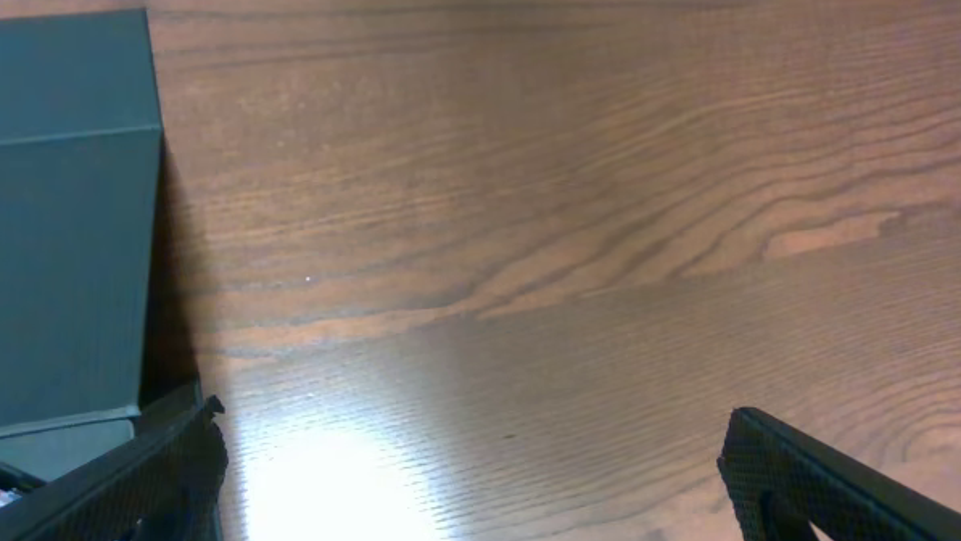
From the wrist camera view, how far is the lid @ <55, 214> from the fingertips? 333 mm
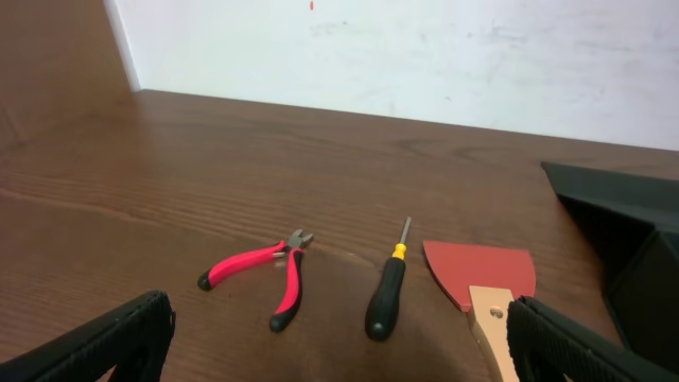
From the wrist camera view, how far is the pliers @ <294, 278> from the fingertips? 199 mm
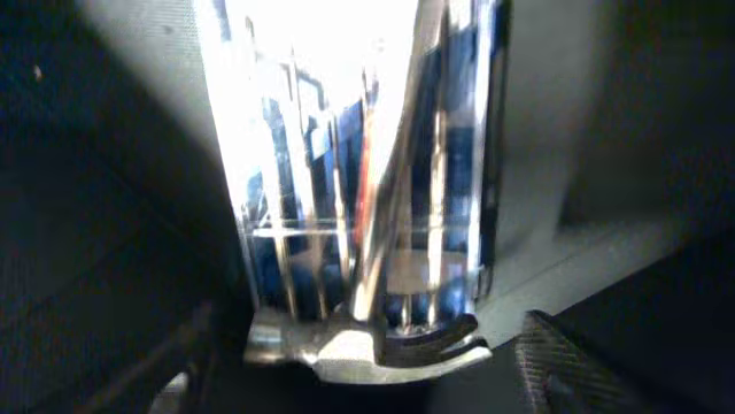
From the wrist camera view, how far is the shiny pack @ <343, 173> from the fingertips? 47 mm
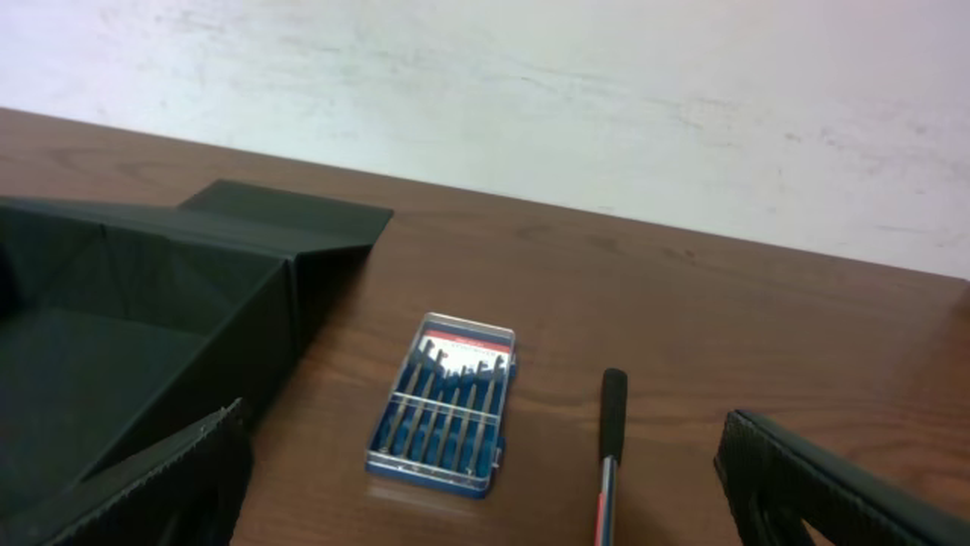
From the wrist camera view, how far is the small hammer @ <610, 440> from the fingertips? 239 mm
